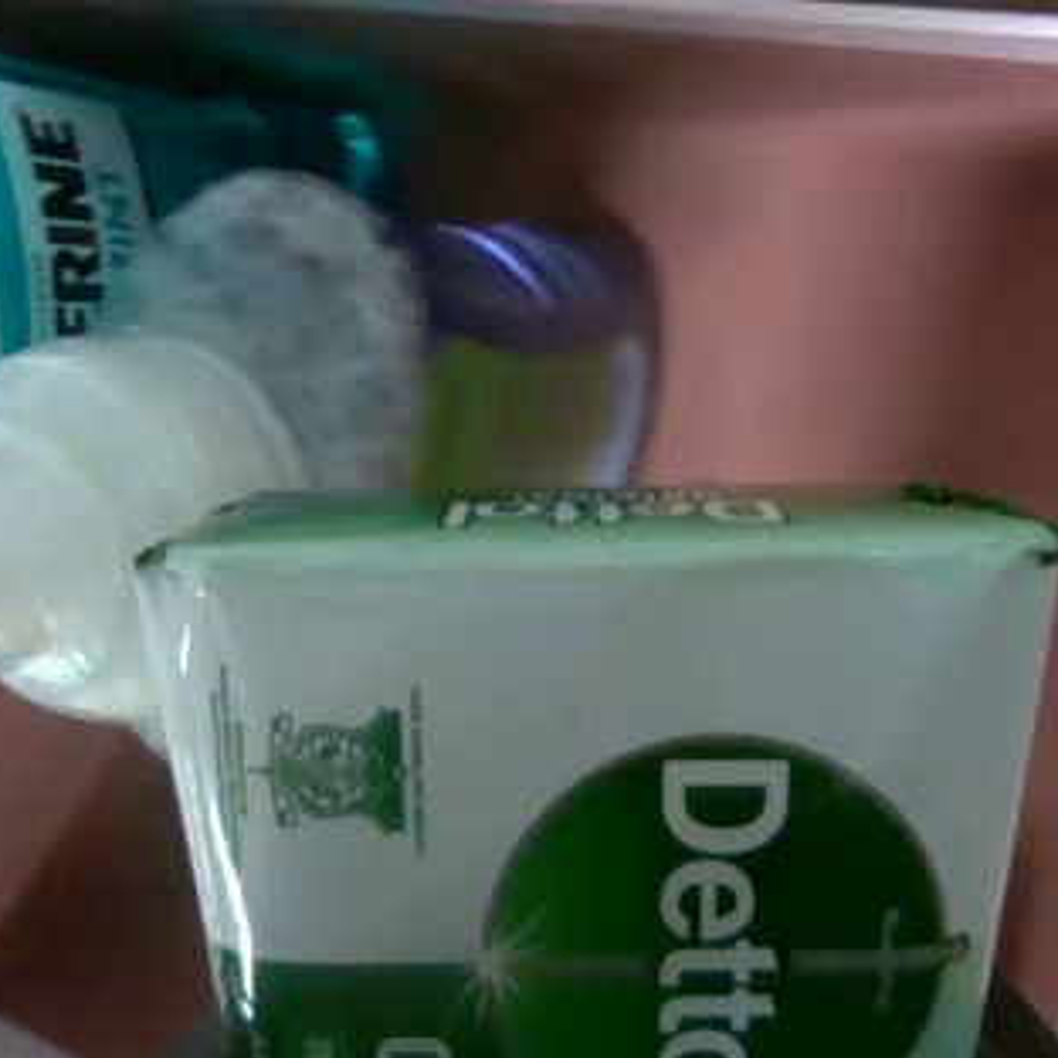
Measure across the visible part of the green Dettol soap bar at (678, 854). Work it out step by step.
True size ≈ 5.1 cm
Edge pixels: (194, 854), (1008, 854)
Apparent size = 1008 - 194 = 814 px
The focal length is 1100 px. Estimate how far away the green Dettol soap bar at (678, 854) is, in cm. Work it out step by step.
Distance = focal length × true size / apparent size = 1100 × 5.1 / 814 = 6.9 cm
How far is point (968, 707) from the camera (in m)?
0.065
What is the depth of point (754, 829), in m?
0.066
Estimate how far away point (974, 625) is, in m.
0.065
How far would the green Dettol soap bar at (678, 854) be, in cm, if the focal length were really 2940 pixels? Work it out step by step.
Distance = focal length × true size / apparent size = 2940 × 5.1 / 814 = 18.4 cm
